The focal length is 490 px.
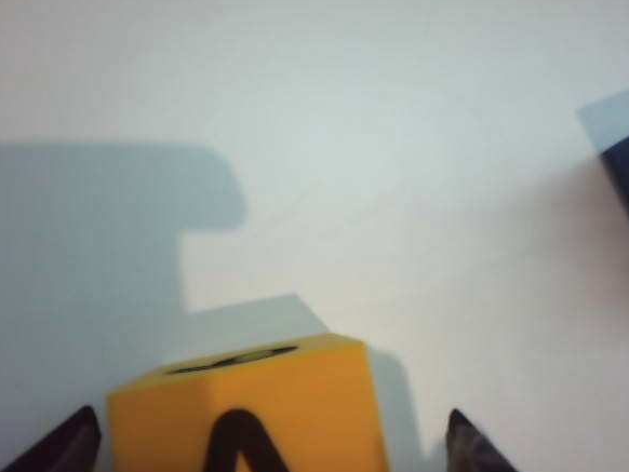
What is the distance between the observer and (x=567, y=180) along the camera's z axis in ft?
0.535

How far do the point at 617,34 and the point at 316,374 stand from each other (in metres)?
0.166

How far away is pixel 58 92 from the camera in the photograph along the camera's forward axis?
154 millimetres

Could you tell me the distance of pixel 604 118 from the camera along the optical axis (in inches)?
6.61

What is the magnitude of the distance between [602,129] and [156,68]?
0.493ft

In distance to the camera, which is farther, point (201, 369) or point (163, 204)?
point (163, 204)

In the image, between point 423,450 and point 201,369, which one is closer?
point 201,369

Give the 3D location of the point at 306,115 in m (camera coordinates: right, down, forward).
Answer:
(-0.003, -0.039, 0.159)

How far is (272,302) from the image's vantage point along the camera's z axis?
14.8 cm

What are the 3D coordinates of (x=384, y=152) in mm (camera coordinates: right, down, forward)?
(23, -27, 159)

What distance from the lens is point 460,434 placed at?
9.2 cm

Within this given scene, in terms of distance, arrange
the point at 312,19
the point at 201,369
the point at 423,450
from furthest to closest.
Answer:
the point at 312,19, the point at 423,450, the point at 201,369

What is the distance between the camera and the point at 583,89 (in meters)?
0.169

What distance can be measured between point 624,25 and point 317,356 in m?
0.168

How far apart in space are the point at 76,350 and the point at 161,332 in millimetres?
24

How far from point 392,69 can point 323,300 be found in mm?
81

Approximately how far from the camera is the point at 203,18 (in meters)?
0.162

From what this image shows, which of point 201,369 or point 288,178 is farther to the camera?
point 288,178

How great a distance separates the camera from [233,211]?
0.152m

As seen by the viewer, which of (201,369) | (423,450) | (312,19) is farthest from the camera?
(312,19)

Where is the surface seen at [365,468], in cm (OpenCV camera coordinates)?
(1.0, 4.5, 9.5)

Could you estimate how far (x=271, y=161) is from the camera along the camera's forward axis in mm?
156

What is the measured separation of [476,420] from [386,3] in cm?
13.9
